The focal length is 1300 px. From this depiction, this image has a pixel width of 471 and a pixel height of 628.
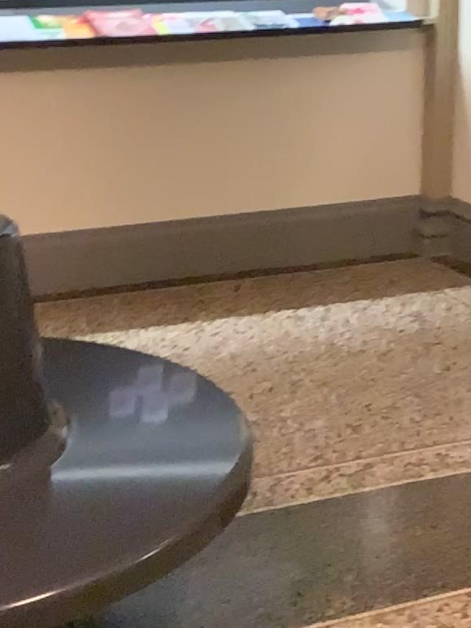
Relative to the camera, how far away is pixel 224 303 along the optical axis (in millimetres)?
4973

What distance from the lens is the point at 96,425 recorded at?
2.67 metres

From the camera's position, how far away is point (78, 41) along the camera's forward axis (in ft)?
15.9

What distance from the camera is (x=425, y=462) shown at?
3508 millimetres

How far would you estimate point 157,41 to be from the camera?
4.92 m
